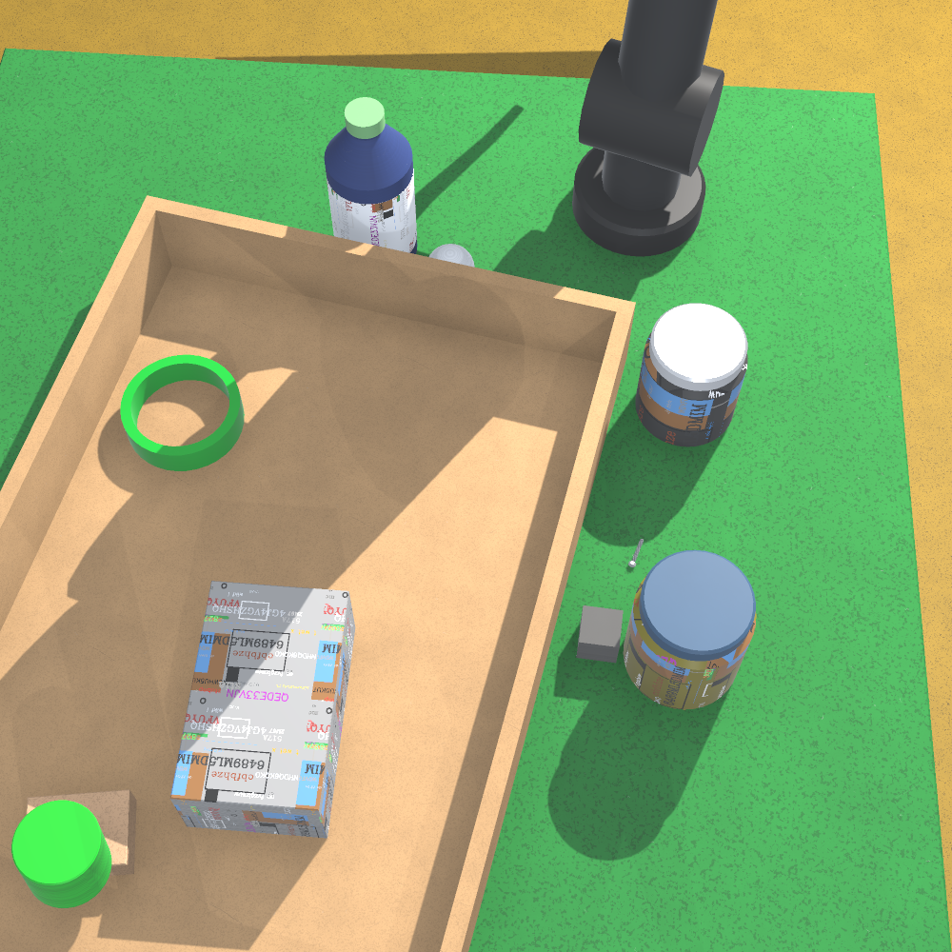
The depth of the bottle @ (x=371, y=180) is 43.9 in.
The block @ (x=600, y=634) appears at a camera distance of 40.4 in.
Taking the box @ (x=266, y=710) as the reference, pixel (x=716, y=128) is farther away by 13.5 in.
From the lens, the jar @ (x=691, y=374) is about 41.6 in away.
The image puts pixel (x=717, y=424) at a depth of 43.7 in.
Of pixel (x=649, y=371) and pixel (x=17, y=112), the shallower in depth is pixel (x=649, y=371).
Pixel (x=215, y=49) sits 100.0 in from the camera.
Along the camera's viewing axis, pixel (x=283, y=883) is 38.0 in out.
